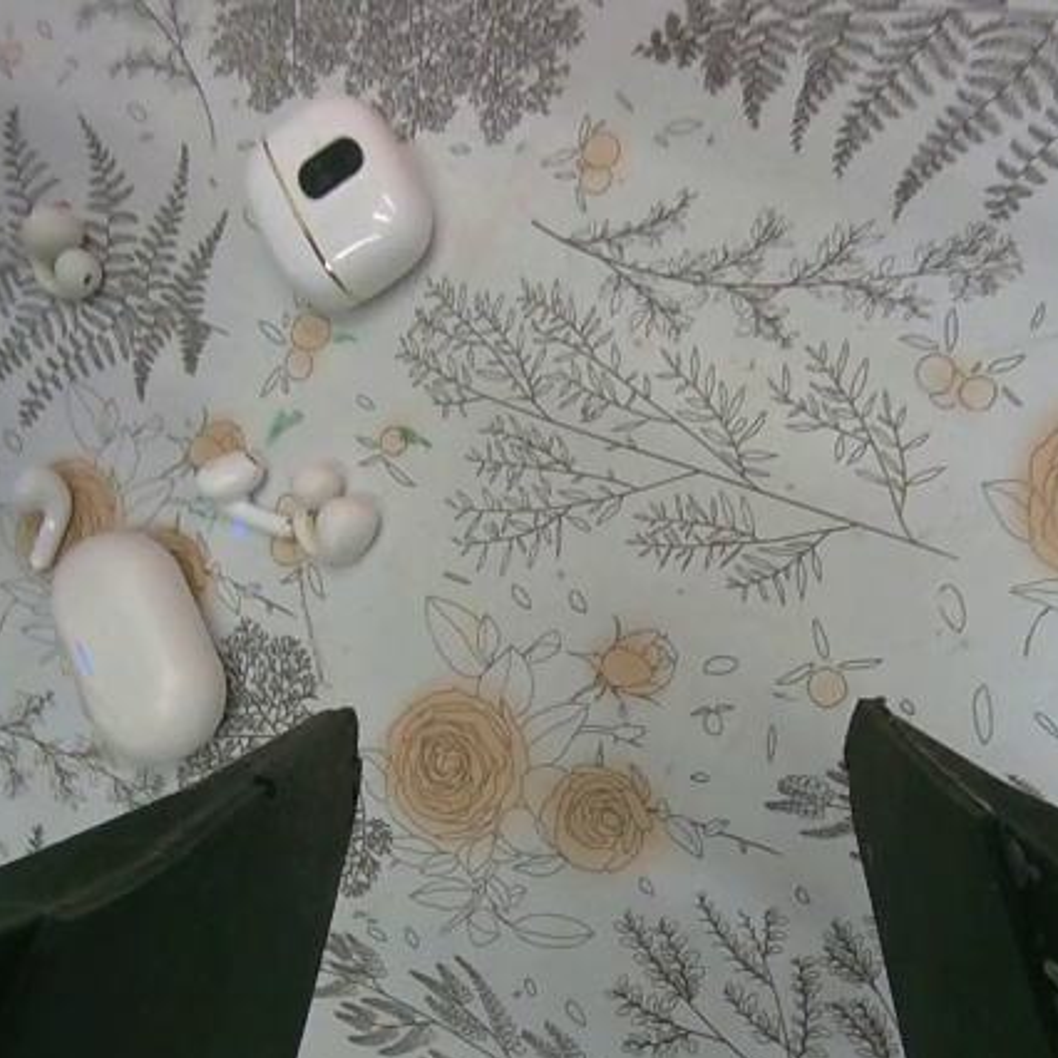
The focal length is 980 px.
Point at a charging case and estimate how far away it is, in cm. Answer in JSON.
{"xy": [339, 197], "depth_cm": 24.8}
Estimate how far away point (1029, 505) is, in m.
0.218
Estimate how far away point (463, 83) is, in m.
0.267
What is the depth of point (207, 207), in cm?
28.9
